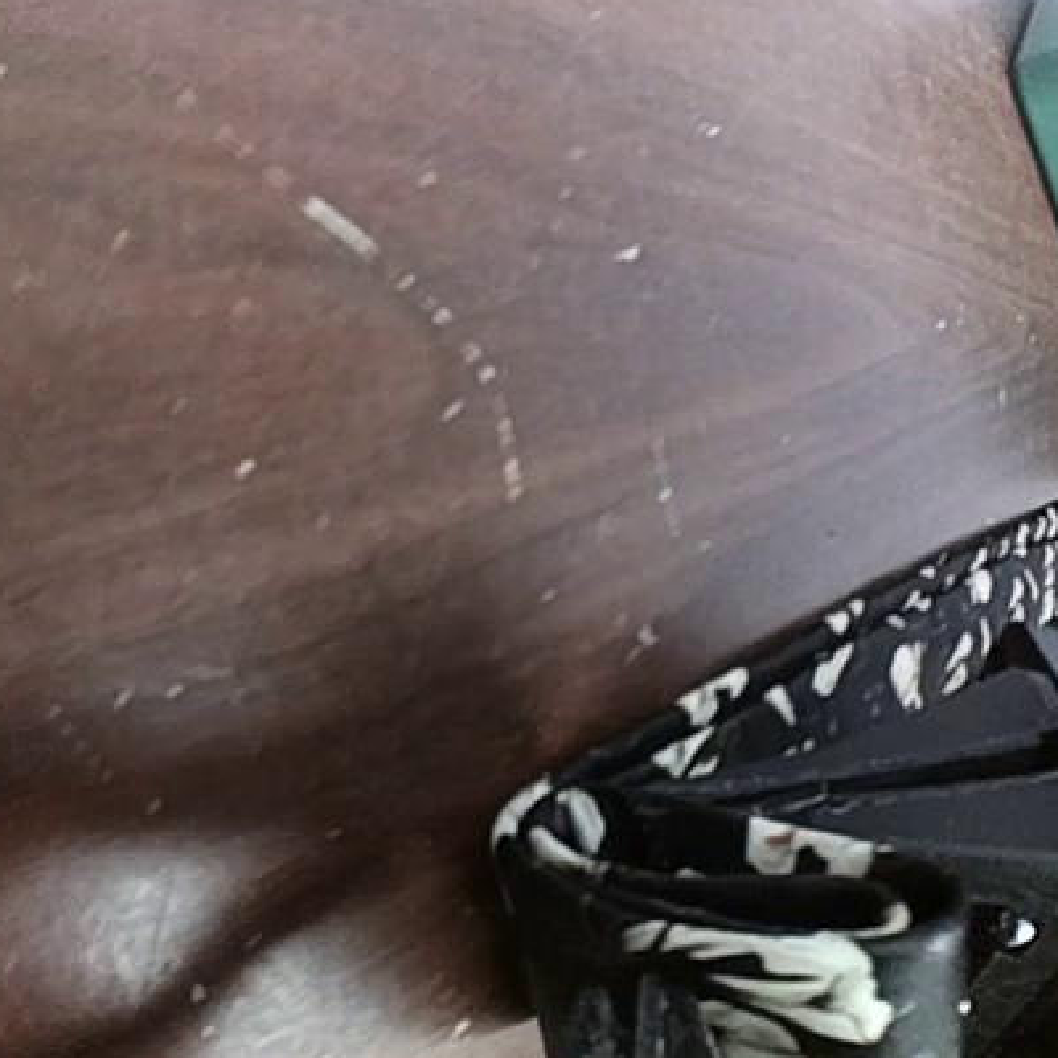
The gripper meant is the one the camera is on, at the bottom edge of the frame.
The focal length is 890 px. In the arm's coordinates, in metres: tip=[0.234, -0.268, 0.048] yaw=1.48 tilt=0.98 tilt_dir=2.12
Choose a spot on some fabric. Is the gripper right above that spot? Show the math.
Fabric: at (815, 948)
Where the gripper would land: (633, 1019)
Offset right in the image ≈ 0.002 m
Offset up in the image ≈ 0.013 m
Image right, in the arm's axes = (cos(yaw), sin(yaw)) = (cos(1.48), sin(1.48)) = (0.091, 0.996)
Image up, in the arm's axes = (-sin(yaw), cos(yaw)) = (-0.996, 0.091)
Move = offset right × image right + offset up × image up = 0.002 × (0.091, 0.996) + 0.013 × (-0.996, 0.091) = (-0.013, 0.003) m
New position = tip + move = (0.234, -0.268) + (-0.013, 0.003) = (0.221, -0.265) m
Distance to move = √((-0.013)² + 0.003²) = 0.013 m
Lined up (within 0.02 m)? 0.013 < 0.02, so yes
